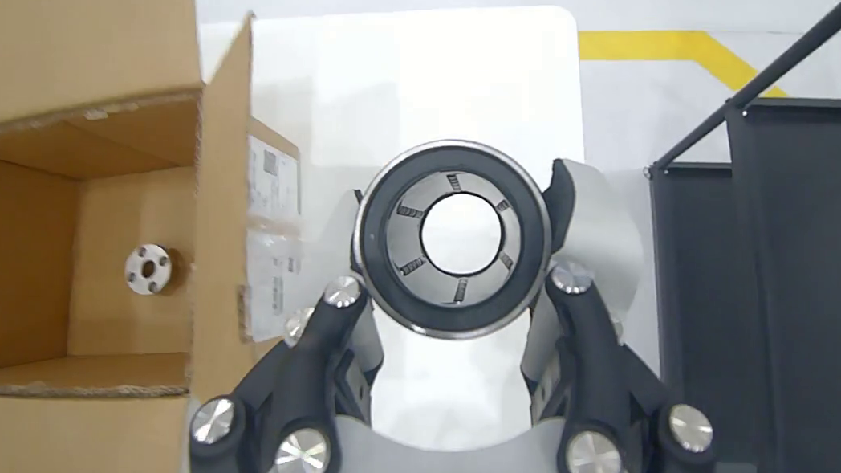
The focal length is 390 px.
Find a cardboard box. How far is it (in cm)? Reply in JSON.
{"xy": [97, 141], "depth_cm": 36.2}
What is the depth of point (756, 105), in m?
0.61
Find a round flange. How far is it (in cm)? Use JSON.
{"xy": [432, 300], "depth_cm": 11.0}
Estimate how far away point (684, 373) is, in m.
0.86
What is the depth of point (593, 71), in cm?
106.6
